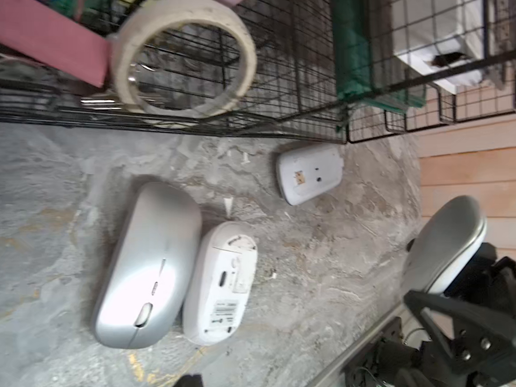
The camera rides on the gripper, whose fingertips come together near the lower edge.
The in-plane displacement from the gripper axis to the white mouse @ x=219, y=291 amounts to 0.06 metres left and 0.07 metres down.
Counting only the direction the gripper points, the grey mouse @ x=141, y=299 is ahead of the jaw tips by 0.09 metres.
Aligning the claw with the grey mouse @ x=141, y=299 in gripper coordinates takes 0.11 metres left and 0.05 metres down.
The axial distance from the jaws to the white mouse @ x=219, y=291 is 0.13 metres.
